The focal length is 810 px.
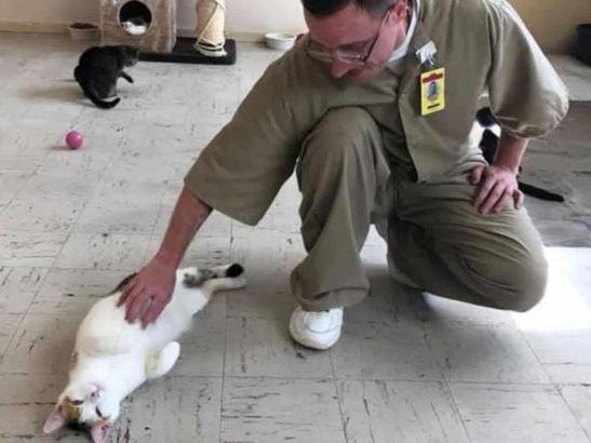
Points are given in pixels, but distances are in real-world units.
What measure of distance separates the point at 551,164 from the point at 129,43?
2.24 metres

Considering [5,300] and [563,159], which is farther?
[563,159]

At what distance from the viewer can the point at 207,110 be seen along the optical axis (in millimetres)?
3224

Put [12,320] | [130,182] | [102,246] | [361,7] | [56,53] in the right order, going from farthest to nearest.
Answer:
[56,53]
[130,182]
[102,246]
[12,320]
[361,7]

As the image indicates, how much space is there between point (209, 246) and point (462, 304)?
65 cm

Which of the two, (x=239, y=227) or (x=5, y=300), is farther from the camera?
(x=239, y=227)

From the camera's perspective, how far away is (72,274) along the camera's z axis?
1.88m

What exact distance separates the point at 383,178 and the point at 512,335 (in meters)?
0.45

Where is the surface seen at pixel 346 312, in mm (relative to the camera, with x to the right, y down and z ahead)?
(112, 201, 1791)

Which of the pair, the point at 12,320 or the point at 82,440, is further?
the point at 12,320

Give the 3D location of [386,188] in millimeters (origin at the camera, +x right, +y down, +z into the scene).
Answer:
(186, -68, 1676)

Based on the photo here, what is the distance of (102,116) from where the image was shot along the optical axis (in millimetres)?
3086

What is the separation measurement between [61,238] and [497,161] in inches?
43.0

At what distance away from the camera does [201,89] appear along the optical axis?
354 cm

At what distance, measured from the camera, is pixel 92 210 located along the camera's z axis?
2237mm

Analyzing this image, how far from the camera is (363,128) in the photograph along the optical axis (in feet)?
5.07

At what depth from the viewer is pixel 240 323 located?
1.74m

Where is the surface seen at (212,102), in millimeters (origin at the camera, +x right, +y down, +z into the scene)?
(-345, -494, 3355)

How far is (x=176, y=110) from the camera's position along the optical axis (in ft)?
10.5

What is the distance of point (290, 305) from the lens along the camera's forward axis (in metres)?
1.82

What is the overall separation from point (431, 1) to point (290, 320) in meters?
0.71

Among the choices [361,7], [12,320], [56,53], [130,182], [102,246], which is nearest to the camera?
[361,7]

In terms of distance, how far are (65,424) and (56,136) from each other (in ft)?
5.48
